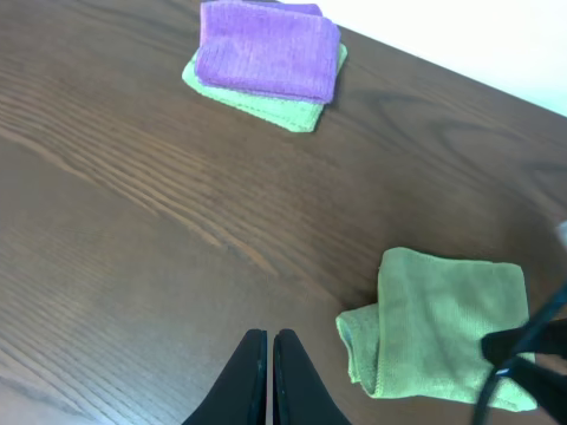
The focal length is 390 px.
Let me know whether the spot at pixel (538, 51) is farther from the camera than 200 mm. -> yes
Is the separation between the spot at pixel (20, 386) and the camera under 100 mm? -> no
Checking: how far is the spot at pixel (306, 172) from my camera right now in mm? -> 427 mm
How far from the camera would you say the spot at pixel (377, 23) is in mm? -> 519 mm
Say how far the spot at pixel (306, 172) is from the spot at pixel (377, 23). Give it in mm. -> 251 mm
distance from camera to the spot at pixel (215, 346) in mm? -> 345 mm
